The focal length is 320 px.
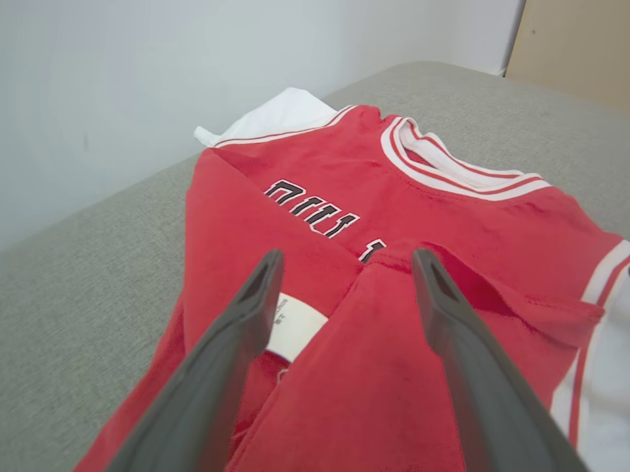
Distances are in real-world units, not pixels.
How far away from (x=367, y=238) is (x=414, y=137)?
128 millimetres

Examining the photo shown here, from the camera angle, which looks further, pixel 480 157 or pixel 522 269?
pixel 480 157

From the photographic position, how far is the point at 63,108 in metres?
0.36

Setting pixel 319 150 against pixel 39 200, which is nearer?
pixel 319 150

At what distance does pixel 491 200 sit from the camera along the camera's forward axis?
21.5cm

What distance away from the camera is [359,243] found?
19.4 cm

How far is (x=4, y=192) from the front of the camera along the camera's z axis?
0.35 metres

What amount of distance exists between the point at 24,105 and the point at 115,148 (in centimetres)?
9.3

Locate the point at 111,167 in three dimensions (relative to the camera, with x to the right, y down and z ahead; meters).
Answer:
(-0.255, -0.086, 0.418)

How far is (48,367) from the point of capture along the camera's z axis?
0.16 meters

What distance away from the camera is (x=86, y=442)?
131mm

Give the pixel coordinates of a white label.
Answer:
(292,317)

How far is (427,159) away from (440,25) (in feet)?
2.31

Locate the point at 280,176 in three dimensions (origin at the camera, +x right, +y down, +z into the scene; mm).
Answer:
(-26, -47, 255)

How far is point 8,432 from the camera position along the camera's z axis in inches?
5.33

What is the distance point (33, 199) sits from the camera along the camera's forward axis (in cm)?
37.5

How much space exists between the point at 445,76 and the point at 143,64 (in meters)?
0.40

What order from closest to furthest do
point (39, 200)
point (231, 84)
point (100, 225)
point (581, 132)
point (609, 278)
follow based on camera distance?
point (609, 278), point (100, 225), point (581, 132), point (39, 200), point (231, 84)
